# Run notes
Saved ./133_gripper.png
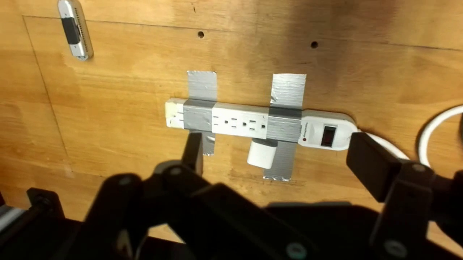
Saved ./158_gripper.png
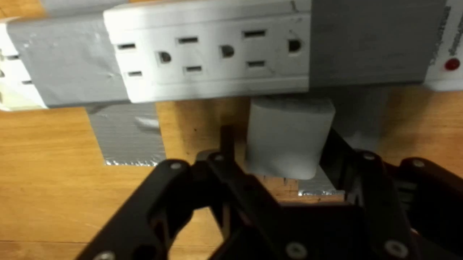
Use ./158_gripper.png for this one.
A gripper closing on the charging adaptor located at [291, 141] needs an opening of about 40 mm.
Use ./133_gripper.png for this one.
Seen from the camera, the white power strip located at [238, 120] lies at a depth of 401 mm.
